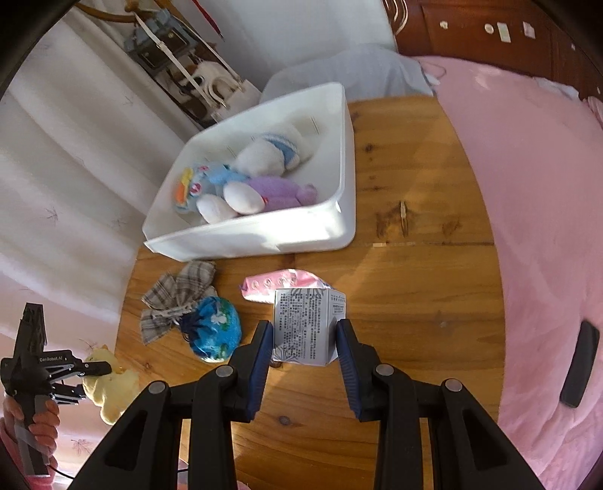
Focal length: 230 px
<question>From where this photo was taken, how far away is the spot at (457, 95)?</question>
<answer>38.8 cm.</answer>
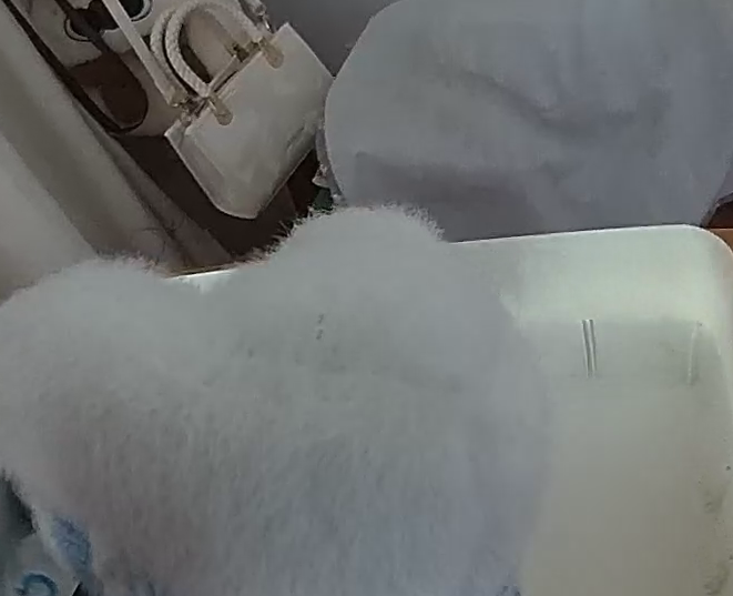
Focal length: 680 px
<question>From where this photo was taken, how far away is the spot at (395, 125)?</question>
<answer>62.6 cm.</answer>
